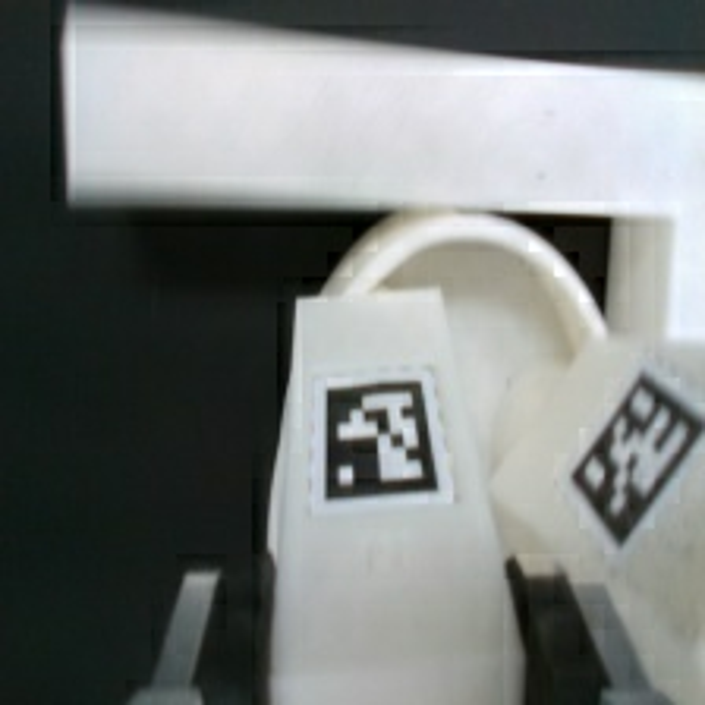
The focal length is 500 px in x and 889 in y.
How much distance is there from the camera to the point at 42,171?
150 mm

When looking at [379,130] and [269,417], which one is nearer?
[379,130]

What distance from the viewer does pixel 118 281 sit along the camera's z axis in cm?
15.5

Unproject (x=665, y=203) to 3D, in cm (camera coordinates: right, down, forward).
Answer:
(8.1, -2.1, 13.1)

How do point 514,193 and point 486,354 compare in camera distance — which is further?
point 486,354

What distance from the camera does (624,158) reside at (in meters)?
0.13

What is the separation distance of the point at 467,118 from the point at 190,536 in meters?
0.12

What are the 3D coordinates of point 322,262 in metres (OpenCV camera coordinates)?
(-0.011, -0.015, 0.157)

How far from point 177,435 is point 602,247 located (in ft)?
0.46

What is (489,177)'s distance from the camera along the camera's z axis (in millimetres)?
127

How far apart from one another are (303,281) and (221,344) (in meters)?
0.03

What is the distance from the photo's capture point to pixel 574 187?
0.13 meters

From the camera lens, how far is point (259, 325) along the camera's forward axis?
0.16 meters

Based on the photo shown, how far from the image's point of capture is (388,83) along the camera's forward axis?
12.1 centimetres

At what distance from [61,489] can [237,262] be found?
72mm

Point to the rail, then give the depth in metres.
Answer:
[347, 127], 0.122 metres

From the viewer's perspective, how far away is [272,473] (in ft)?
0.54

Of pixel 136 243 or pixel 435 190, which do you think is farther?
pixel 136 243
